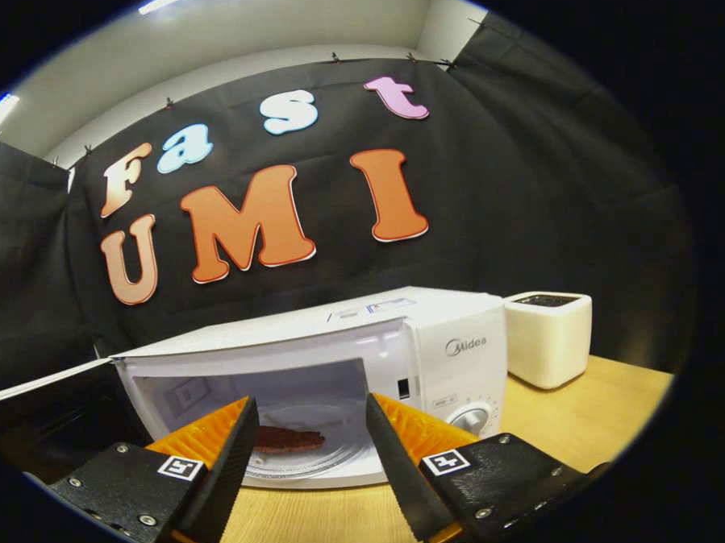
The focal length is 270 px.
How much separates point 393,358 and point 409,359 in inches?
0.50

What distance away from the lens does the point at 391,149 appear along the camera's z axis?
0.65 meters

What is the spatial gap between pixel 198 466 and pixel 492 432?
245 mm

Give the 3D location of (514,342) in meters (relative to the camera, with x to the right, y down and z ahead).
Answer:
(0.300, 0.143, 0.409)

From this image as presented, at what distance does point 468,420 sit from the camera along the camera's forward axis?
16.7cm

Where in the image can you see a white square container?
[547, 338]

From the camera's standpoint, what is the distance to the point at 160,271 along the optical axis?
0.56 m

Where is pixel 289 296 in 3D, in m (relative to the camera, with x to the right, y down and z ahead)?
(-0.175, 0.068, 0.601)

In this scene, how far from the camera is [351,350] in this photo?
18.8cm

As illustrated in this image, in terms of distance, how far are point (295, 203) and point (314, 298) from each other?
0.28m

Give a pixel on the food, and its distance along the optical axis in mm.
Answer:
[285, 439], 273 mm

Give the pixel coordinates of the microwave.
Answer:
(353,366)

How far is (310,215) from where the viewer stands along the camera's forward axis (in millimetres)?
615

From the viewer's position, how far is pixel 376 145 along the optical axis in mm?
648

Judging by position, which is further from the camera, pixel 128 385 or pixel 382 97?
pixel 382 97

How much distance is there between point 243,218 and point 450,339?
23.56 inches

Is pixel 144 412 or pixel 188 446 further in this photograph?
pixel 144 412

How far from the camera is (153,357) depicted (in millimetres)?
173

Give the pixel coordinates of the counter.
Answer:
(595, 415)

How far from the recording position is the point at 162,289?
563 millimetres

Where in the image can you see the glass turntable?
[313,463]

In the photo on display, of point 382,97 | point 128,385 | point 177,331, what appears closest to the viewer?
point 128,385
